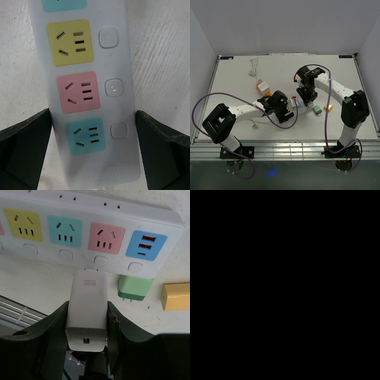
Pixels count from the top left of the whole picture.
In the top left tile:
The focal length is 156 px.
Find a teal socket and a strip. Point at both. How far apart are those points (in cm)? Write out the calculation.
Teal socket: pixel (85, 135), depth ≈ 14.2 cm
Strip: pixel (112, 59), depth ≈ 13.1 cm
Offset in the image plane ≈ 7.1 cm
Depth offset = 14.2 - 13.1 = 1.1 cm
Total distance = sqrt(offset in the image plane^2 + depth offset^2) = sqrt(7.1^2 + 1.1^2) = 7.2 cm
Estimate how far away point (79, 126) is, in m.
0.140
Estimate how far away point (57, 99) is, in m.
0.134
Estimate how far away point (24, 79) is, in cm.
17.2
